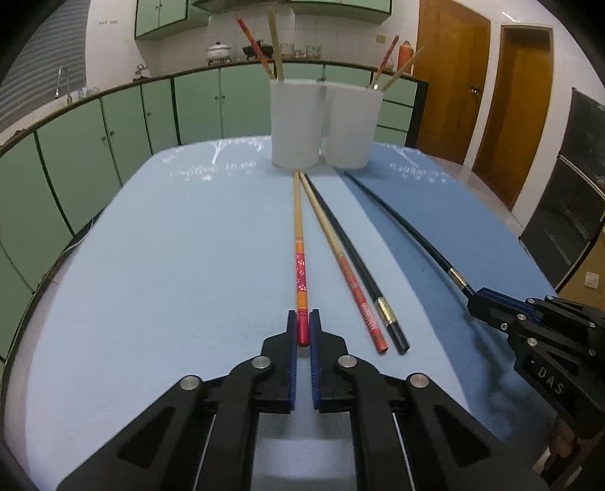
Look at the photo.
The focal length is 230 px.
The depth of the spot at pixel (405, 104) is 1406 millimeters.
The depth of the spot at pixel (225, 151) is 343 millimeters.
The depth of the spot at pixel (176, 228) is 199 millimeters.
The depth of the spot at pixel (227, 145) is 363 millimeters.
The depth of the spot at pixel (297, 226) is 199 millimeters.
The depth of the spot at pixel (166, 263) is 168 millimeters.
